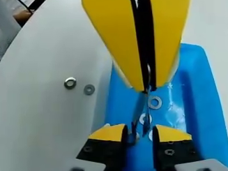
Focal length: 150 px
[request] the depth at point [213, 98]? (Unit: centimetres)
[reply] 14.0
[request] What's the depth to point [144, 79]? (Unit: centimetres)
[reply] 6.4
[request] Point [67, 26] from point [213, 98], distance? (Unit: centimetres)
[reply] 29.4
